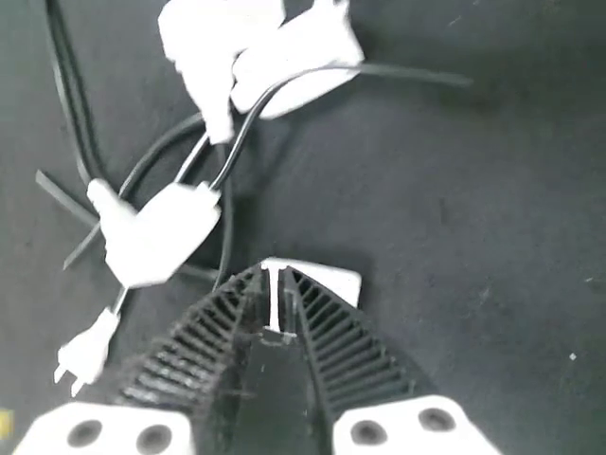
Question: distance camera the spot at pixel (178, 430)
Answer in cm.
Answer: 7

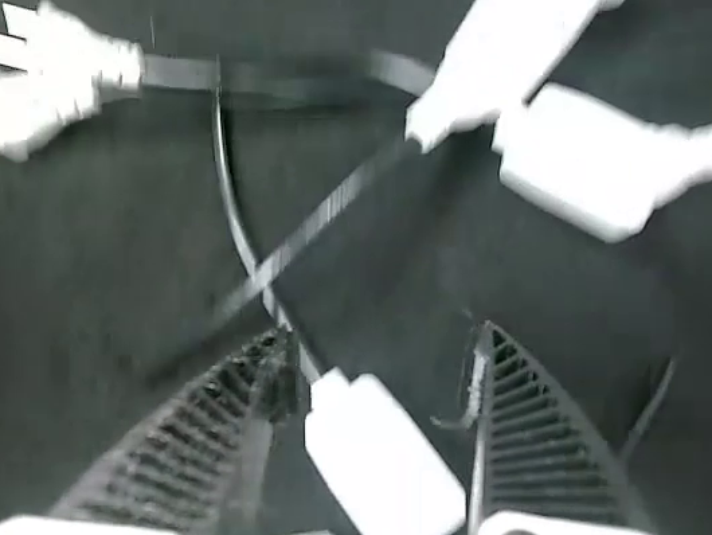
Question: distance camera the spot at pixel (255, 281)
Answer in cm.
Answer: 21

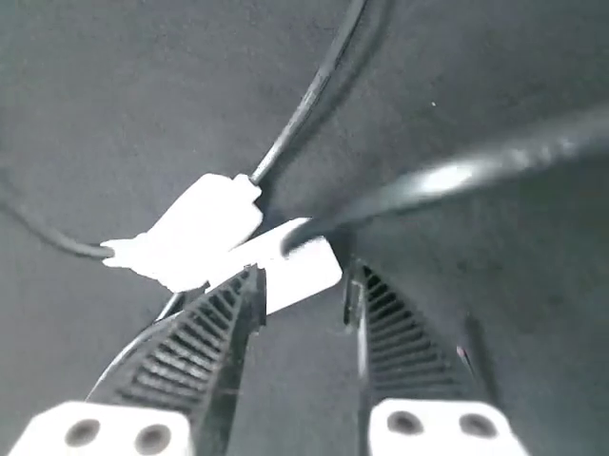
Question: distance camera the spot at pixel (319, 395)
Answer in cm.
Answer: 18

